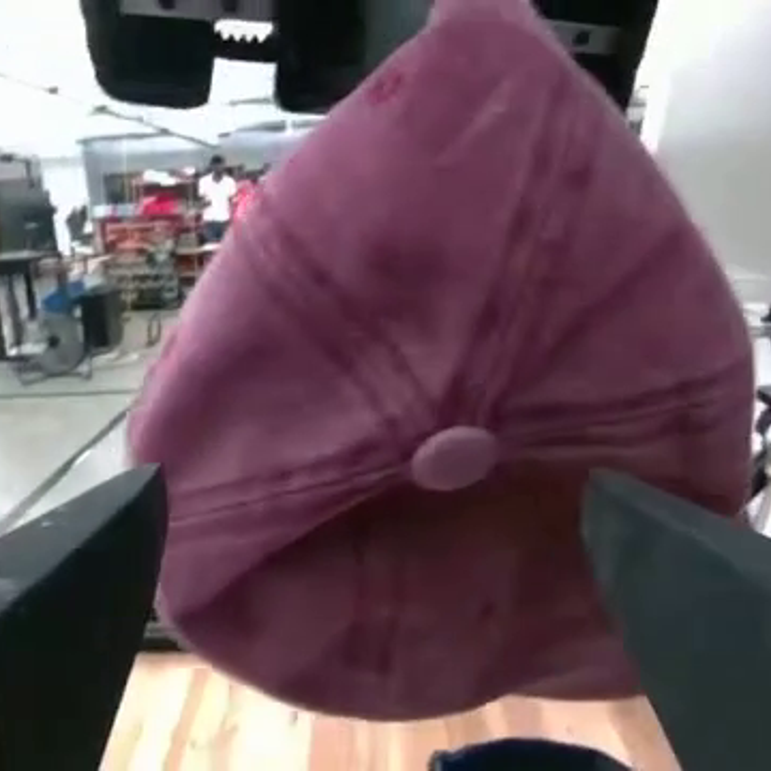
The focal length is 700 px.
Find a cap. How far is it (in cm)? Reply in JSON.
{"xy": [459, 339], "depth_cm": 11.3}
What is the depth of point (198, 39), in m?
0.232
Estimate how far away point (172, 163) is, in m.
5.371
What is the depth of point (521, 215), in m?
0.110
